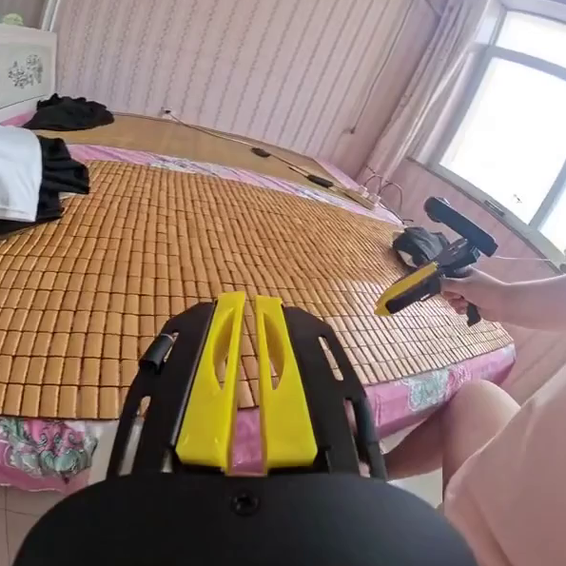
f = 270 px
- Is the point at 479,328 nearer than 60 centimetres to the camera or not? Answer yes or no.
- No.
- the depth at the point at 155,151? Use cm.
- 96.9 centimetres.
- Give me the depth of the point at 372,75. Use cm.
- 171.1 centimetres.
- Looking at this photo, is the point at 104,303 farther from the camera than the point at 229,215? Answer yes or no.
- No.
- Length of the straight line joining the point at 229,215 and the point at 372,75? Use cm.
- 197.0 centimetres.
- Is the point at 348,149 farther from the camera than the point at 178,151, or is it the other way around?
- The point at 348,149.
